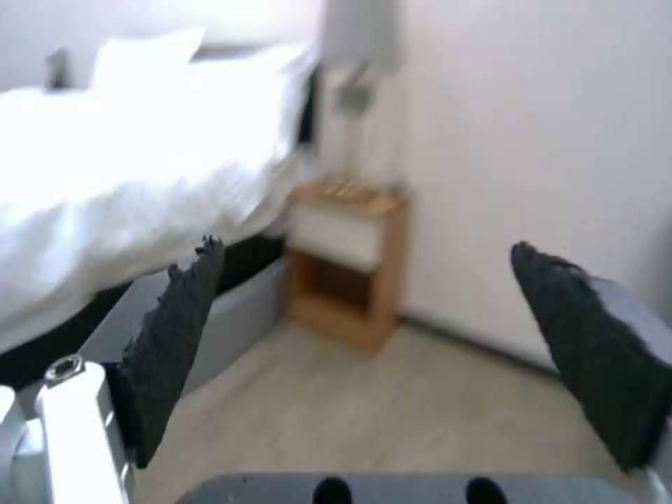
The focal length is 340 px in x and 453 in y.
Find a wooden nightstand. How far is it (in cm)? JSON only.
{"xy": [346, 246], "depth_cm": 126.1}
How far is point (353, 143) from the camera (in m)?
1.559
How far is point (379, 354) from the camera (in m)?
1.345
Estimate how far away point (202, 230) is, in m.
1.003
